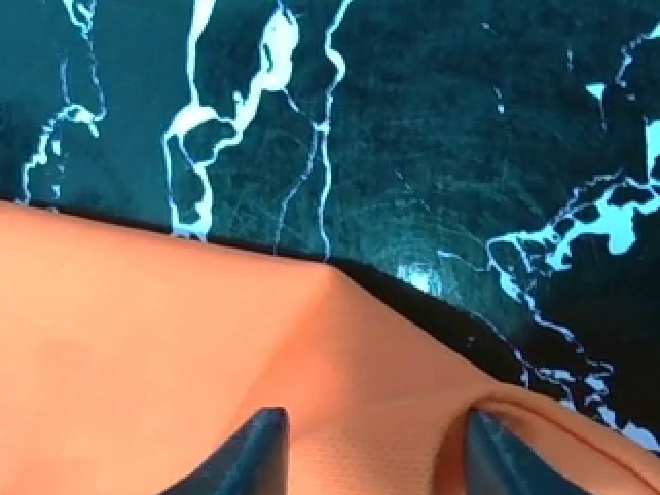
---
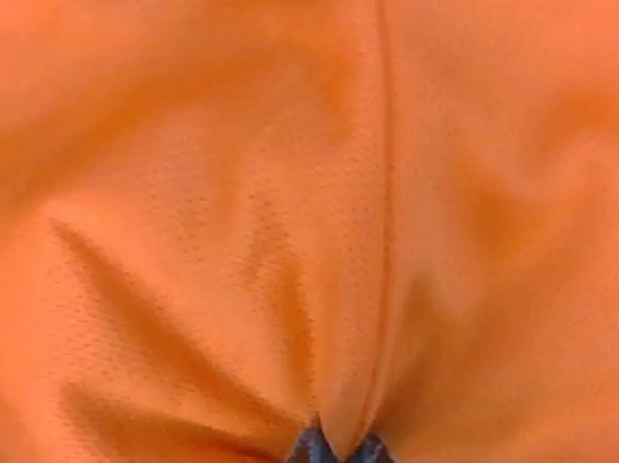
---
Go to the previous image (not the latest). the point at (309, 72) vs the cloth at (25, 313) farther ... cloth at (25, 313)
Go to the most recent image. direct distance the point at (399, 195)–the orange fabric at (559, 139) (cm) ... 3.1
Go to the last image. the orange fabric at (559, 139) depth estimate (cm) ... 15.3
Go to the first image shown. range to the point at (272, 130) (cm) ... 22.3
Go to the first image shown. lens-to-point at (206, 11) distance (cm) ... 23.0
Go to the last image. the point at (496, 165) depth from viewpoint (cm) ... 15.3
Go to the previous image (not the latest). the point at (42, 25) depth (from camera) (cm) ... 26.3
